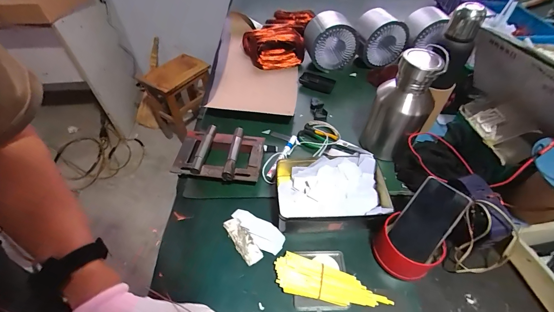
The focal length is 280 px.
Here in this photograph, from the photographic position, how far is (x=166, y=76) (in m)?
1.597

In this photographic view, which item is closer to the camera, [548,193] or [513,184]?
[548,193]

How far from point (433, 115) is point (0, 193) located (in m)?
0.835

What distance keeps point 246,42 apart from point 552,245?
994mm

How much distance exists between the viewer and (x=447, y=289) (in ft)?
1.612

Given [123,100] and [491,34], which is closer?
[491,34]

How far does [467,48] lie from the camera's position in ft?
1.924

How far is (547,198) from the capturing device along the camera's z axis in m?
0.527

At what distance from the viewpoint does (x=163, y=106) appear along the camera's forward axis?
1.606 meters

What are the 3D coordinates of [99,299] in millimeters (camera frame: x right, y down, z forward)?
(-204, 165, 318)

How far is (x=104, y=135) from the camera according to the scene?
1.822 m

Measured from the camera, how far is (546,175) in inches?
19.40

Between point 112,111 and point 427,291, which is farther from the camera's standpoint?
point 112,111

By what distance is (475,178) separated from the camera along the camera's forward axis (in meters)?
0.506

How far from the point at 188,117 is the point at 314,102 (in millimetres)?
1319

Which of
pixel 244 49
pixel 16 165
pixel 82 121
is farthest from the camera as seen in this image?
pixel 82 121

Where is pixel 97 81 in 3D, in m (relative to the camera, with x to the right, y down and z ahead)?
(-1.172, -0.487, 1.807)

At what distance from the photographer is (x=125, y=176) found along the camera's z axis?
1569 millimetres

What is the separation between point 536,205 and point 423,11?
2.385 ft

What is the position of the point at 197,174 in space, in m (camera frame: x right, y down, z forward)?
(-0.174, 0.040, 0.605)

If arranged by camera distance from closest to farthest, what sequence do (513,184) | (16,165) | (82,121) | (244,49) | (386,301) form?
1. (16,165)
2. (386,301)
3. (513,184)
4. (244,49)
5. (82,121)

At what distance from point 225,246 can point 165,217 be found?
1010mm

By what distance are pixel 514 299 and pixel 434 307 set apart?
0.449 ft
